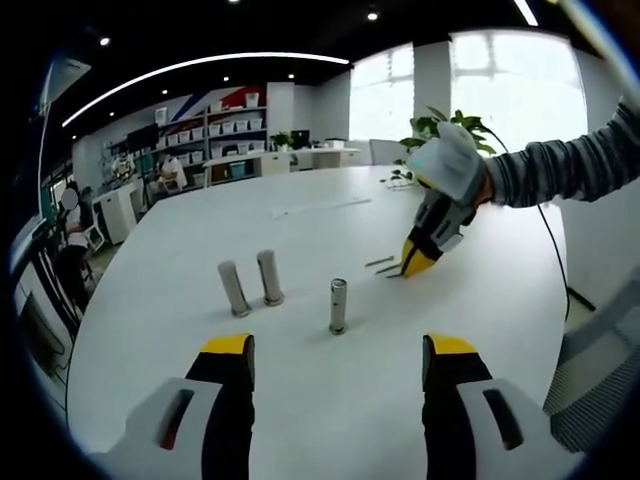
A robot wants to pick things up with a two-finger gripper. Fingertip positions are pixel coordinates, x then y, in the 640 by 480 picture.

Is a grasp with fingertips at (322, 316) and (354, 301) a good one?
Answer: Yes

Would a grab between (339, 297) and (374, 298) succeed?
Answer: No

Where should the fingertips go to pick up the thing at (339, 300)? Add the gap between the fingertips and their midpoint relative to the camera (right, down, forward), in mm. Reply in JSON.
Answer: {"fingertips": [[319, 307], [356, 308]], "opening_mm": 35, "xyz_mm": [4, 60, 196]}

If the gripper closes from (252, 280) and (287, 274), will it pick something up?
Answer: Yes

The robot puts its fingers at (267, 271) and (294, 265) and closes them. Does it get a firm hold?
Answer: No

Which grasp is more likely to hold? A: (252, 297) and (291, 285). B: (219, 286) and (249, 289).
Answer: B

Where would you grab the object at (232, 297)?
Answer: [[217, 294], [250, 283]]

